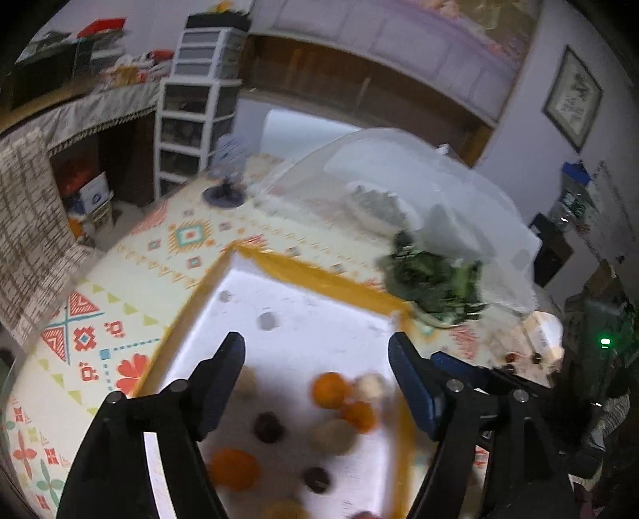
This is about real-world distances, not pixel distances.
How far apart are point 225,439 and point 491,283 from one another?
0.570 m

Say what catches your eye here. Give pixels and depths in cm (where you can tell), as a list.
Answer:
- phone stand (226, 192): 42.2 cm
- mesh food cover (419, 188)

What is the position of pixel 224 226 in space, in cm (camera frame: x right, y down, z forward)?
(-14.4, -6.8, 35.9)

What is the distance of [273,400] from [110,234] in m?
1.469

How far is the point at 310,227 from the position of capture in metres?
0.425

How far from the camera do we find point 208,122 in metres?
1.017

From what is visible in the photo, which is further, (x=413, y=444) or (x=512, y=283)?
(x=512, y=283)

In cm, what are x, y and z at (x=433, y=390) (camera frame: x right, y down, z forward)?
(4.0, 4.1, 7.1)

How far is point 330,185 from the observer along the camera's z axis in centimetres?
45.9

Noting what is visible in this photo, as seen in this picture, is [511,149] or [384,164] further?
[511,149]

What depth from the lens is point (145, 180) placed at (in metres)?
1.227

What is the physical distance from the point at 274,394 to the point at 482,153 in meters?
1.596

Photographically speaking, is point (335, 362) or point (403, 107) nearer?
point (335, 362)

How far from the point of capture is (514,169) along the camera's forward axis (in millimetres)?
1093

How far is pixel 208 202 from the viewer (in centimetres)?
38.9

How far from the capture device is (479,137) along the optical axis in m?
1.091

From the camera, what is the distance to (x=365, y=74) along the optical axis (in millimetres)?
1068

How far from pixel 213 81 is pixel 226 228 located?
108.2cm
